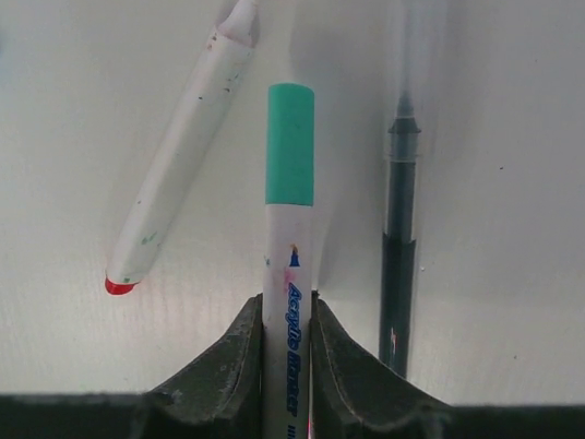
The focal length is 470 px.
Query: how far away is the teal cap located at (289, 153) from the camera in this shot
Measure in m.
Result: 0.116
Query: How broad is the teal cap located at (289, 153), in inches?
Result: 0.4
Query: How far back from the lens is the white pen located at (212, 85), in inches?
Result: 5.2
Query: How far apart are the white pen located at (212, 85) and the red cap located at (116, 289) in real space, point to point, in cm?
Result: 7.6
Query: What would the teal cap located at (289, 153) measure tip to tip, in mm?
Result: 30
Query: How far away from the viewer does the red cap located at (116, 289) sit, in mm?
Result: 160
